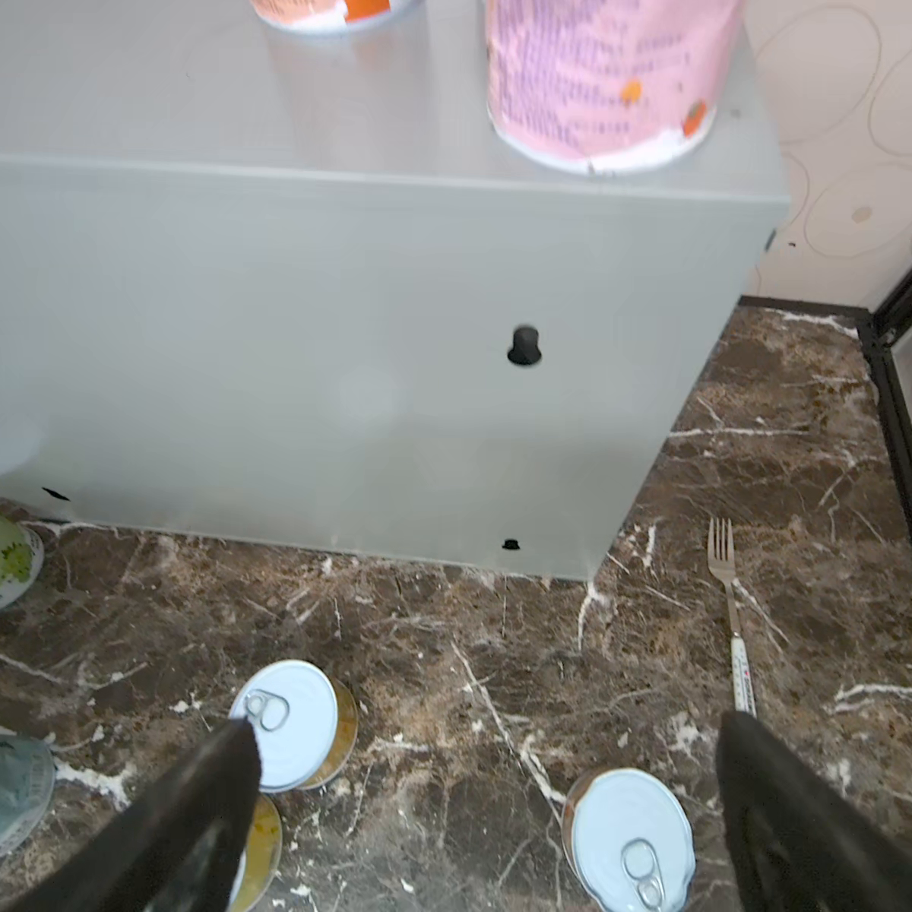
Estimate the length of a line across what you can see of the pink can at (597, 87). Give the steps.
Real span ~ 6.7 cm
Opposite edges: (488, 87), (722, 87)
Span in pixels = 722 - 488 = 234 px
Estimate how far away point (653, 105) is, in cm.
13.8
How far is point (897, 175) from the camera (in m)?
0.499
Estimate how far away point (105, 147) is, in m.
0.167
